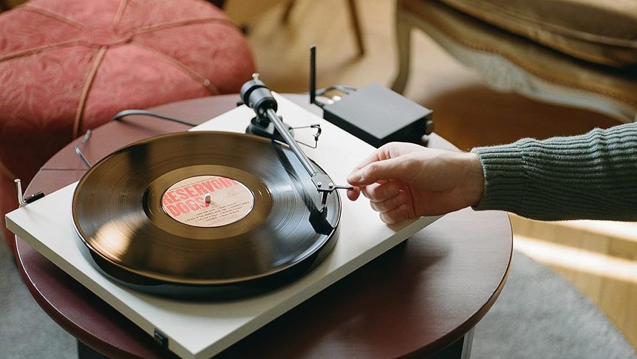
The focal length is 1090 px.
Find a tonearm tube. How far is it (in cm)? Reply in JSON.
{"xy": [268, 115], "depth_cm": 135.4}
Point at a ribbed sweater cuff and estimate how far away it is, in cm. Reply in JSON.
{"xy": [502, 177], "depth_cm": 125.5}
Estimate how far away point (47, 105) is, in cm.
161.1
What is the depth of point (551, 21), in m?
1.94
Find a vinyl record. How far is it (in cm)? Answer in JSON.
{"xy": [203, 216], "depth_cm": 121.1}
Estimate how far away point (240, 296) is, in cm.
111.9
